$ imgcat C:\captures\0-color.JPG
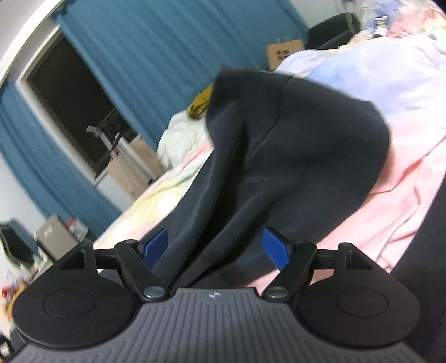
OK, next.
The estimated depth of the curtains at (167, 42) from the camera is 1.4 metres.
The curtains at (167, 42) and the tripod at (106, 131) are 0.9 metres apart.
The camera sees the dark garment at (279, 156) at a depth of 0.2 metres.
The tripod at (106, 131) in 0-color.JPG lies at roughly 1.4 metres from the camera.
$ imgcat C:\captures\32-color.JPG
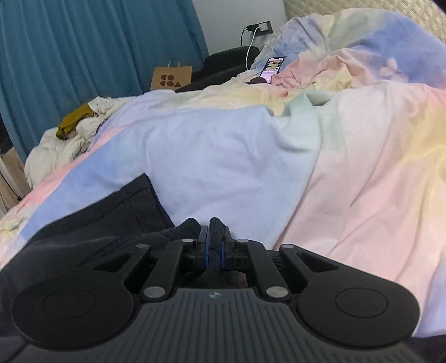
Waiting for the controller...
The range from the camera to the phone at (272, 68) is 0.7 metres.
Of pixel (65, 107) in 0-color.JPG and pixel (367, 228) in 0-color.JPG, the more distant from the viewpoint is pixel (65, 107) in 0-color.JPG.
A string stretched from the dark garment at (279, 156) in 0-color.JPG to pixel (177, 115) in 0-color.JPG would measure 1.5 metres.
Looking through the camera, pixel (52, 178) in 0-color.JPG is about 1.6 metres away.
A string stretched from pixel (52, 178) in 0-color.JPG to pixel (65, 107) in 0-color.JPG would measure 0.7 metres.
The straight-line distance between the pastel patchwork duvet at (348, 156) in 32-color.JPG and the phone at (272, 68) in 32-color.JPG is 0.6 metres.
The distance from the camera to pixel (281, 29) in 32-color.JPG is 0.7 metres.
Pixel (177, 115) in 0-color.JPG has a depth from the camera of 1.5 metres.
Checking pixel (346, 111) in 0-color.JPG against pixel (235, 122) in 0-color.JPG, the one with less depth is pixel (346, 111) in 0-color.JPG.
